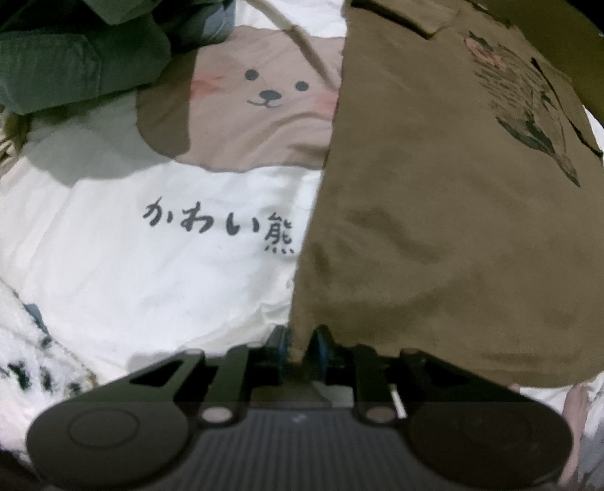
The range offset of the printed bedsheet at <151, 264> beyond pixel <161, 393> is 0.072 metres.
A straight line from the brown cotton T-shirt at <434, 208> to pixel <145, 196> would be 0.184 metres long.
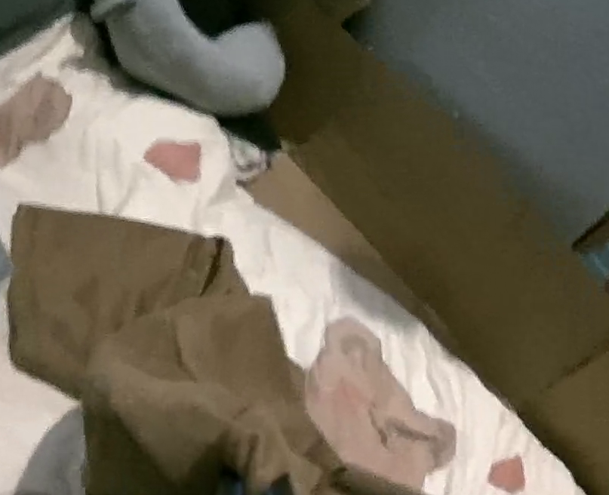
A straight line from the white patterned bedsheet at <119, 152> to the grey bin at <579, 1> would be 0.523 metres long.
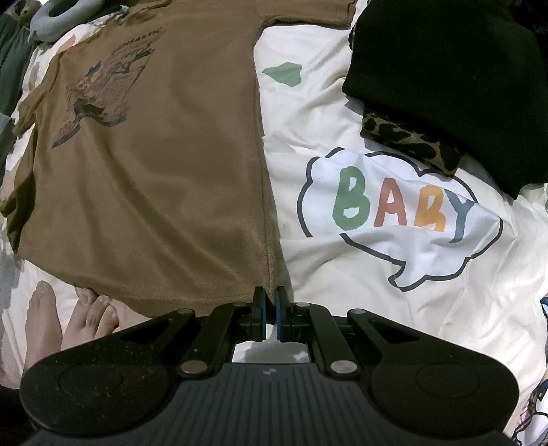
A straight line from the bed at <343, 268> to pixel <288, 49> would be 0.270 metres long.
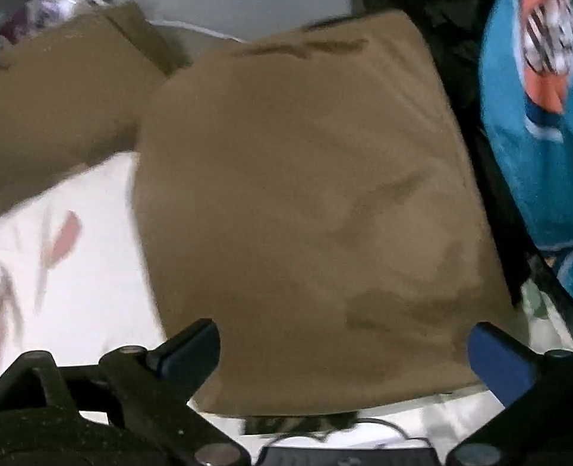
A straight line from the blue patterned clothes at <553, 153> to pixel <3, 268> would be 0.676 metres long.
